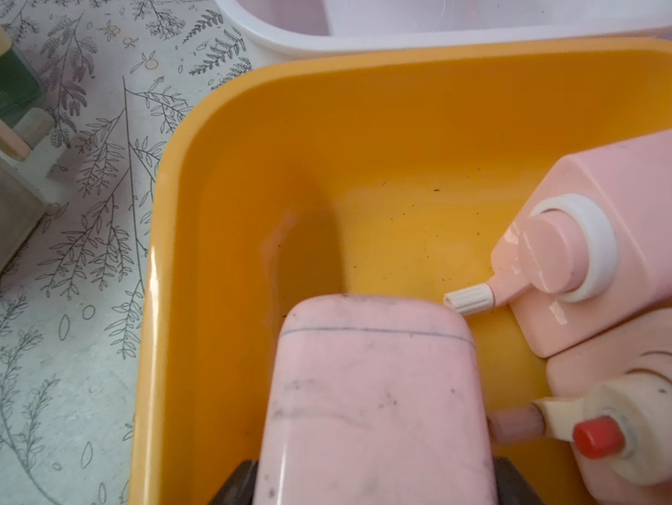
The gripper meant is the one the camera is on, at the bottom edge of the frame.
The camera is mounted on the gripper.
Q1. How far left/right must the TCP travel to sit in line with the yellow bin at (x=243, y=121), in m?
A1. 0.048 meters left

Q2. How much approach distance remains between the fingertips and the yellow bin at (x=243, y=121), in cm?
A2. 8.9 centimeters

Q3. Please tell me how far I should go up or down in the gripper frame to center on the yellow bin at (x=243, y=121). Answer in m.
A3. 0.073 meters up

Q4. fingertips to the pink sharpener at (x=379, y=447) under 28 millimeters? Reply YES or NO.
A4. YES

